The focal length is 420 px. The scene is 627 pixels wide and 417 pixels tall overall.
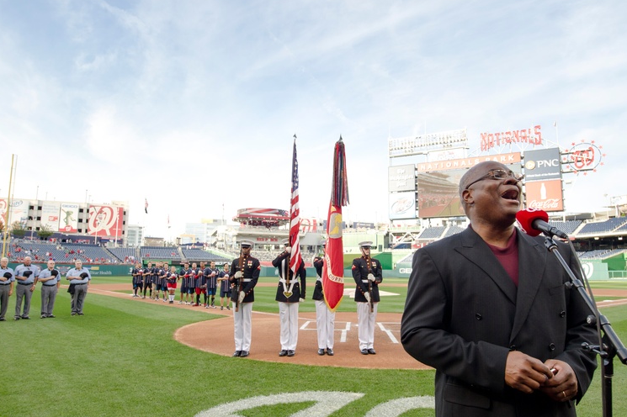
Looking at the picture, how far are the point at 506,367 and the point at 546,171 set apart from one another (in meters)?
56.3

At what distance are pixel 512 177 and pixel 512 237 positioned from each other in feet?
1.04

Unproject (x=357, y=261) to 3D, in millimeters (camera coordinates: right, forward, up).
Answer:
(986, 9350, -1190)

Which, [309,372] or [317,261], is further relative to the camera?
[317,261]

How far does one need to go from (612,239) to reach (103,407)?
222ft

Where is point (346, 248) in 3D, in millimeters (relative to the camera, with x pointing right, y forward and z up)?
(5896, 74496, -7224)

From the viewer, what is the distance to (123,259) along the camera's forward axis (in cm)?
5736

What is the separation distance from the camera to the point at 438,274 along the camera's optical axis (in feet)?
6.63

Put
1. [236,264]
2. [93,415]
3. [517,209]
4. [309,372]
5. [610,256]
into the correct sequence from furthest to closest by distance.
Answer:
[610,256] → [236,264] → [309,372] → [93,415] → [517,209]

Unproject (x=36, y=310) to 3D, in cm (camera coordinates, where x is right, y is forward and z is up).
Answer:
(-1046, 1583, -389)

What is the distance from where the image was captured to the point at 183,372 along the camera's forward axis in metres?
6.80

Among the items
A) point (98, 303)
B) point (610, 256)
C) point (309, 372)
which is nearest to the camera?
point (309, 372)

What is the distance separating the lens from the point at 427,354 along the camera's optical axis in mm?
1905

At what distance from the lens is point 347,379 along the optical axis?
21.2 feet

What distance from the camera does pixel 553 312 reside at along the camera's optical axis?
6.61 ft

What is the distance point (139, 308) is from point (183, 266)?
24.9ft

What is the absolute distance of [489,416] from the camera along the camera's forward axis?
1.83 metres

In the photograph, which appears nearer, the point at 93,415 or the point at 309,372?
the point at 93,415

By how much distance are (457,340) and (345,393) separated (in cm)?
426

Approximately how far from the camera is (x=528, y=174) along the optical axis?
51.6 metres

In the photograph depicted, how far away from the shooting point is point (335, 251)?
9.76 meters

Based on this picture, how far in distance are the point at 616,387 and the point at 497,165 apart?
585 centimetres

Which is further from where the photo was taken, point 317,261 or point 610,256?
point 610,256
